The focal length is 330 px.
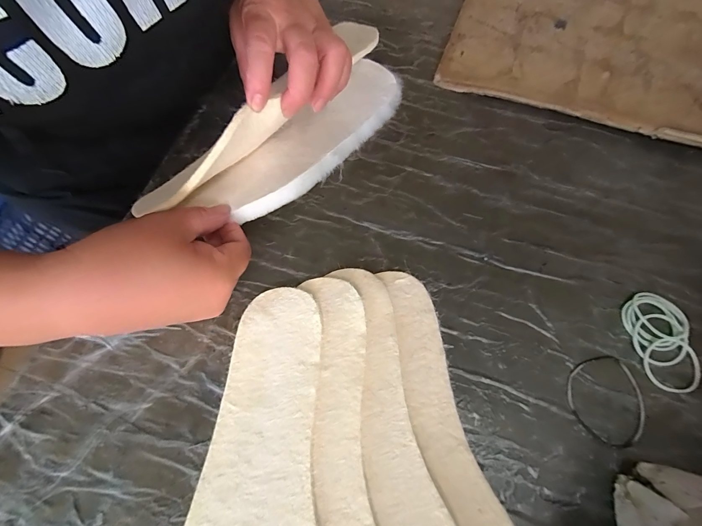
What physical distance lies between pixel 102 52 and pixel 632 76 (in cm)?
48.9

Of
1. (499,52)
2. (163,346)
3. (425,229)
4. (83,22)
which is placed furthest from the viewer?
(499,52)

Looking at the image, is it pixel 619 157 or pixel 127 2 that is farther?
pixel 619 157

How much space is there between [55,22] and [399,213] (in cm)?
25.1

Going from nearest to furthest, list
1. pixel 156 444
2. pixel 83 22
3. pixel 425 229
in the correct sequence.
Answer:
1. pixel 83 22
2. pixel 156 444
3. pixel 425 229

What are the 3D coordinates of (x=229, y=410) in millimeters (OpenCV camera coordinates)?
(-83, 101, 223)

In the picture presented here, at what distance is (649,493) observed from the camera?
200 millimetres

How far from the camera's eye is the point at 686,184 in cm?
33.6

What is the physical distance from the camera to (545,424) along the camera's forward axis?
0.773 feet

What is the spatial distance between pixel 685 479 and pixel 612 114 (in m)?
0.32

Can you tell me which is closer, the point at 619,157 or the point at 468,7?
the point at 619,157

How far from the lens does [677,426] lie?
0.780ft

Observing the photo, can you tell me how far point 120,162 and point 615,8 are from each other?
0.62 meters

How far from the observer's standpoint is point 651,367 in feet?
0.83

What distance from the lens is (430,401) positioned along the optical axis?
9.07 inches

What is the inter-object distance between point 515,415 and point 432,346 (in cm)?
7.7

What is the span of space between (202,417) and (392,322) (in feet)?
0.49

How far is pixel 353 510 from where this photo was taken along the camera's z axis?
0.20 meters

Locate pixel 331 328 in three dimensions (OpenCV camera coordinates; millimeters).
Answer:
(-14, 48, 243)

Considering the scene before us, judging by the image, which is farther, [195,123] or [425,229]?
[195,123]

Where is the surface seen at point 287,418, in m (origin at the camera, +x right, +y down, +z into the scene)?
(-0.041, 0.103, 0.215)

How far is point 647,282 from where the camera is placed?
283mm

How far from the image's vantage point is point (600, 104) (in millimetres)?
341
